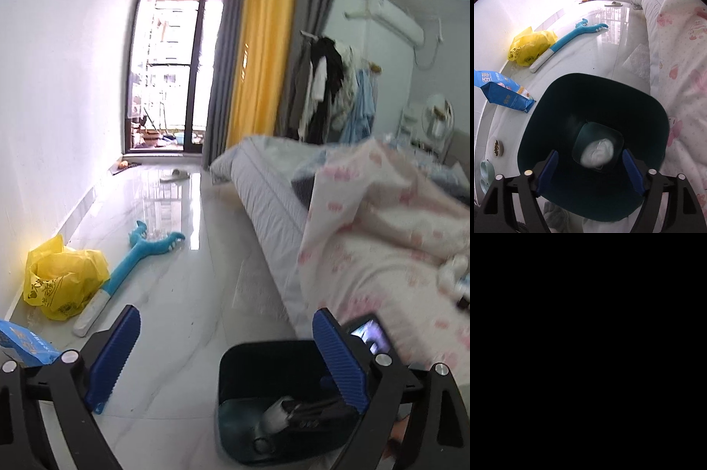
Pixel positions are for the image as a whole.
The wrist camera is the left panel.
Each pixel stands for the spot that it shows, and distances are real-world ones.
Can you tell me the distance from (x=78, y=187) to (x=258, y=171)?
3.094ft

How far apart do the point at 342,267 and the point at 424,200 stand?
11.24 inches

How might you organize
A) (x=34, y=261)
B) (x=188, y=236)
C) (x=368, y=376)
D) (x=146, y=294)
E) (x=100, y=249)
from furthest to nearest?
1. (x=188, y=236)
2. (x=100, y=249)
3. (x=146, y=294)
4. (x=34, y=261)
5. (x=368, y=376)

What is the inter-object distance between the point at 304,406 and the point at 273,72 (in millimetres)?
2094

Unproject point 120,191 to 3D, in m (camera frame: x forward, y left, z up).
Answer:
(1.466, 0.774, 0.305)

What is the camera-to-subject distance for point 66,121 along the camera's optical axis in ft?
2.65

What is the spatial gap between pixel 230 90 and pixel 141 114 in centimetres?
156.0

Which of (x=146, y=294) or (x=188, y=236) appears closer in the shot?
(x=146, y=294)

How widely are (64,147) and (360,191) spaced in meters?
1.17

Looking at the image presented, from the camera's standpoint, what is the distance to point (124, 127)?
189.4 cm

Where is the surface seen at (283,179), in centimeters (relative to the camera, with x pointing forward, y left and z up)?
(70.8, -14.9, 17.2)

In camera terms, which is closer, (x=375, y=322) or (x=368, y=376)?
(x=368, y=376)

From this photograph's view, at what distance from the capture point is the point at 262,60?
5.025 ft

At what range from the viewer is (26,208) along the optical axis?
59.9 cm

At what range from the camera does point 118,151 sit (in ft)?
6.07

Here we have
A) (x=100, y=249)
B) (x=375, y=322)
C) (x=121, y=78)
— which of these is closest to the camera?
(x=375, y=322)

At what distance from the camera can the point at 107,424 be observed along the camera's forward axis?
0.39 m

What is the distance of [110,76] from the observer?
1.28 meters

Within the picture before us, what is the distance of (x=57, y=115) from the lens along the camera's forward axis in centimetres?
72.2

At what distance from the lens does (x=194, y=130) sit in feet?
6.93

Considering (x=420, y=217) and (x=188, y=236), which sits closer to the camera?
(x=420, y=217)

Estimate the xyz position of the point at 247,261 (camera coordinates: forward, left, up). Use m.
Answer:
(1.017, -0.054, -0.111)

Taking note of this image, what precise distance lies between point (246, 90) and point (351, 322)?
1.91 metres
